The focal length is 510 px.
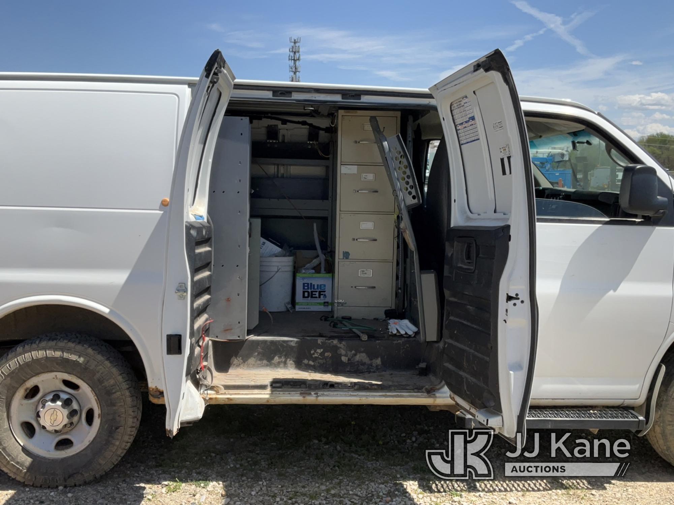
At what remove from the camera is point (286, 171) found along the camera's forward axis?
229 inches

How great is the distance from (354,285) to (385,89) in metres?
2.11

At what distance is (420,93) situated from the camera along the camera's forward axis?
3373mm

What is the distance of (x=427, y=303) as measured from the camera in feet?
12.1

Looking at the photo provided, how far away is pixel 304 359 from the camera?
147 inches

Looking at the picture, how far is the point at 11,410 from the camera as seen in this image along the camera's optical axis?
2.96 metres

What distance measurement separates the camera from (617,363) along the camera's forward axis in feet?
10.4

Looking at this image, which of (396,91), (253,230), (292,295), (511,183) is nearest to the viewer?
(511,183)

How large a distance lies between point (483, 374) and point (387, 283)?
2224 mm

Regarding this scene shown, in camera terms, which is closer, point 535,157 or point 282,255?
point 535,157

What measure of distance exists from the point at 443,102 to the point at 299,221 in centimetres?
306

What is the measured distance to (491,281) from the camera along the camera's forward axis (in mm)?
2740

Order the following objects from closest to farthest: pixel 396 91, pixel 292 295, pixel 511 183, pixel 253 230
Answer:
pixel 511 183
pixel 396 91
pixel 253 230
pixel 292 295

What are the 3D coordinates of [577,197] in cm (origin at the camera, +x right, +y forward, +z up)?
(171, 360, 39)

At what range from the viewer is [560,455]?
3721 millimetres

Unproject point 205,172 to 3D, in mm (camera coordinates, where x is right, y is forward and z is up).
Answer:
(-852, 3293, 522)

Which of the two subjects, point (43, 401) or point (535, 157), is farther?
point (535, 157)

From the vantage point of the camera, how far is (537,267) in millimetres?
3068

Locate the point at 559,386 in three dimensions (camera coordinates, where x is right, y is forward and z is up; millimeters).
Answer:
(1383, 3150, -836)

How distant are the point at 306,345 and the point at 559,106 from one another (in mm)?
2387

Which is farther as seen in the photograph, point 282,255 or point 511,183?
point 282,255

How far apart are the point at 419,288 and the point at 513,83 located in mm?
1664

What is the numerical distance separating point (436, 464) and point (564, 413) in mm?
917
